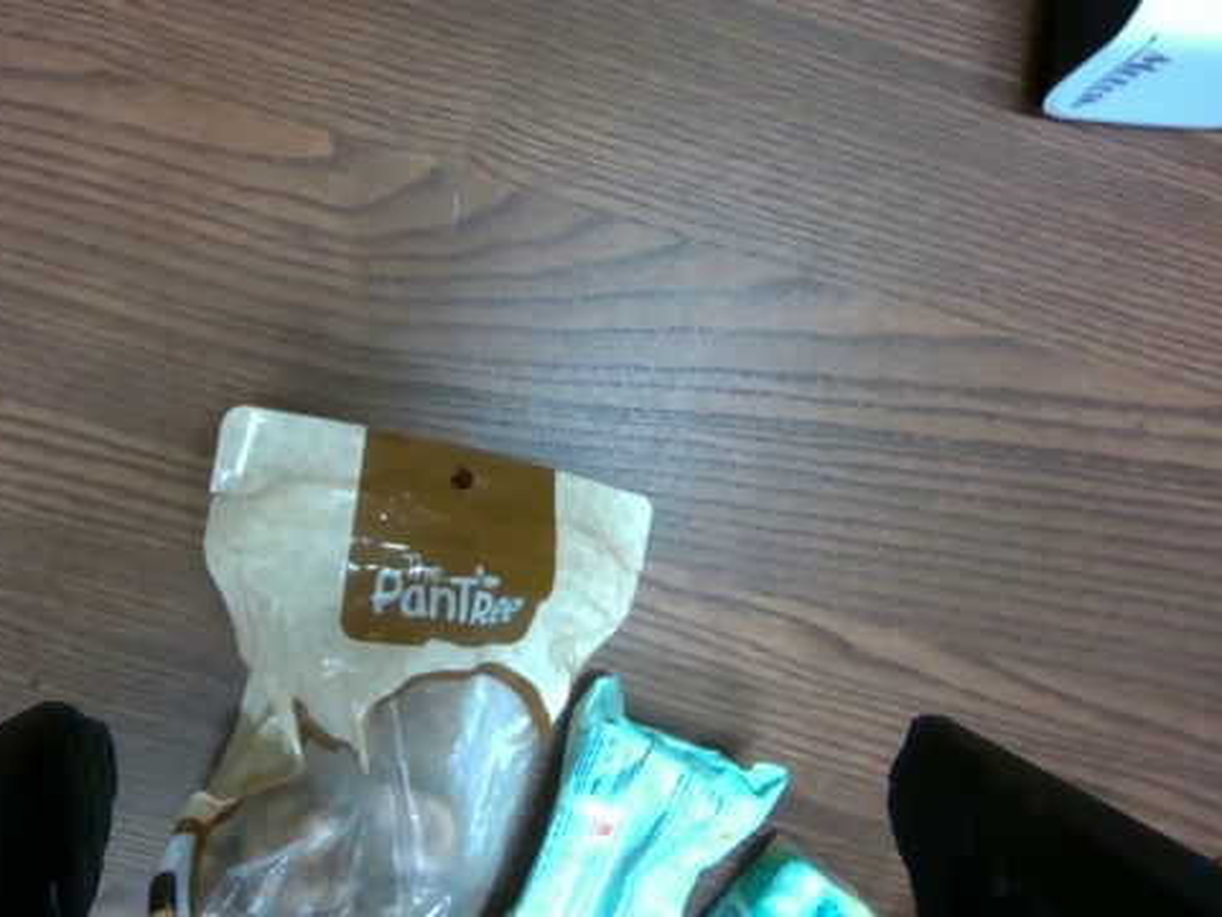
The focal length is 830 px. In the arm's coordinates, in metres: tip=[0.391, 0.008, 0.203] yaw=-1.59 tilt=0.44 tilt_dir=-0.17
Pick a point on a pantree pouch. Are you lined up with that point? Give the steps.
Pantree pouch: at (426, 564)
Where the gripper would land: (451, 561)
Error right in the picture ≈ -0.008 m
Error up in the picture ≈ 0.000 m
Picture right, in the arm's axes = (cos(yaw), sin(yaw)) = (cos(-1.59), sin(-1.59)) = (-0.019, -1.000)
Picture up, in the arm's axes = (-sin(yaw), cos(yaw)) = (1.000, -0.019)
Move = error right × picture right + error up × picture up = -0.008 × (-0.019, -1.000) + 0.000 × (1.000, -0.019) = (0.000, 0.008) m
Goal = tip + move = (0.391, 0.008) + (0.000, 0.008) = (0.391, 0.016) m
Length of the move = √(0.000² + 0.008²) = 0.008 m
Lined up (within 0.02 m)? 0.008 < 0.02, so yes
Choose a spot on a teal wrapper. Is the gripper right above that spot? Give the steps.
Teal wrapper: at (658, 806)
Where the gripper would land: (451, 561)
Error right in the picture ≈ 0.071 m
Error up in the picture ≈ -0.085 m
Picture right, in the arm's axes = (cos(yaw), sin(yaw)) = (cos(-1.59), sin(-1.59)) = (-0.019, -1.000)
Picture up, in the arm's axes = (-sin(yaw), cos(yaw)) = (1.000, -0.019)
Move = error right × picture right + error up × picture up = 0.071 × (-0.019, -1.000) + (-0.085) × (1.000, -0.019) = (-0.086, -0.069) m
Goal = tip + move = (0.391, 0.008) + (-0.086, -0.069) = (0.305, -0.061) m
Length of the move = √((-0.086)² + (-0.069)²) = 0.110 m
Lined up (within 0.02 m)? 0.110 ≥ 0.02, so no
